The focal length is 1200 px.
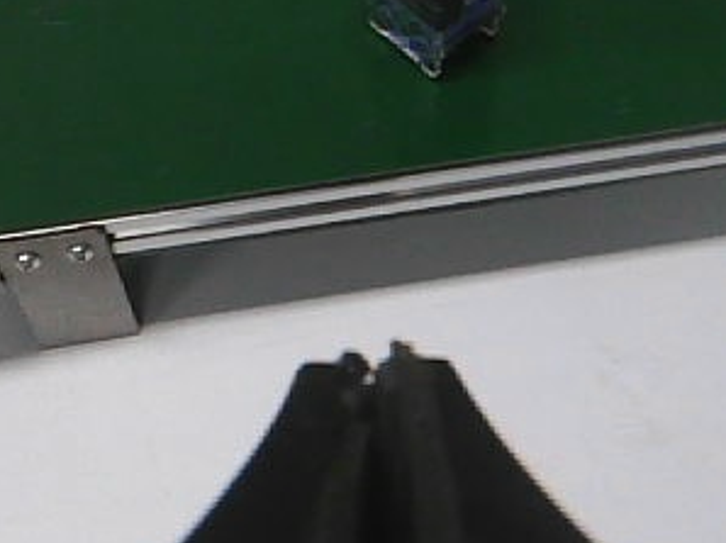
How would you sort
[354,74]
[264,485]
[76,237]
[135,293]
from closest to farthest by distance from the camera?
[264,485]
[76,237]
[354,74]
[135,293]

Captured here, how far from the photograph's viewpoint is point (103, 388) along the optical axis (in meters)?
0.414

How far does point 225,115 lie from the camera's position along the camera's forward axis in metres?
0.380

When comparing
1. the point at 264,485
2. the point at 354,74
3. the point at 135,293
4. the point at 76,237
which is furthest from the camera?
the point at 135,293

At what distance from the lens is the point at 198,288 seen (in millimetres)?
433

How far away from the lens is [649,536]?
0.389 m

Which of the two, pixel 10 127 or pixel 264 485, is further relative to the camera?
pixel 10 127

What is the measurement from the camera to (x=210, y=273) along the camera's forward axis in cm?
43.6

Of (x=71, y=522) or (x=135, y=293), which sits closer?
(x=71, y=522)

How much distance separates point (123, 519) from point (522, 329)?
0.148 metres

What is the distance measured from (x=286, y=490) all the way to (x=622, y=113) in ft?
1.024

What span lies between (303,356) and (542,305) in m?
0.087

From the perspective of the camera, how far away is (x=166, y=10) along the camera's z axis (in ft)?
1.320

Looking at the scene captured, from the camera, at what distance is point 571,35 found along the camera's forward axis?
1.294 feet

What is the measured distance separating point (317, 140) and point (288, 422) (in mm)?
282

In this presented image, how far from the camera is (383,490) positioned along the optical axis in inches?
3.89

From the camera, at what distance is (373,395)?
10.3 centimetres

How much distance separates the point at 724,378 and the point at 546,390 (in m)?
0.061

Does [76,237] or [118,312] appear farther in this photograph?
[118,312]

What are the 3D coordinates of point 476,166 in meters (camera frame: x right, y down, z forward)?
(0.035, -0.033, 0.371)

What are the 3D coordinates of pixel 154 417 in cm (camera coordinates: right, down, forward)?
(-7.0, 4.9, 40.9)

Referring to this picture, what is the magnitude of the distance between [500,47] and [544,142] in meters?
0.041

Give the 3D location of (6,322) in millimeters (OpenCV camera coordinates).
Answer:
(-125, 18, 426)
